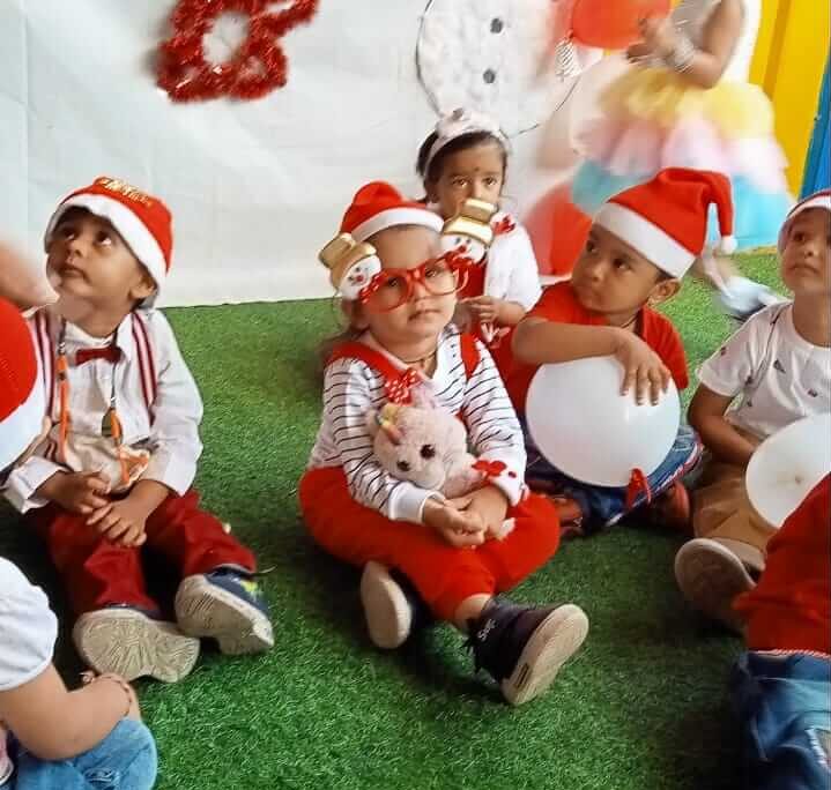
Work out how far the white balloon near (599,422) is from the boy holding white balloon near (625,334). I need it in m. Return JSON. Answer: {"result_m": 0.13}
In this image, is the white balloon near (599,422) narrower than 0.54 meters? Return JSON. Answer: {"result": true}
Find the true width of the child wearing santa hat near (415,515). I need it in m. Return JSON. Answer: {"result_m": 0.31}
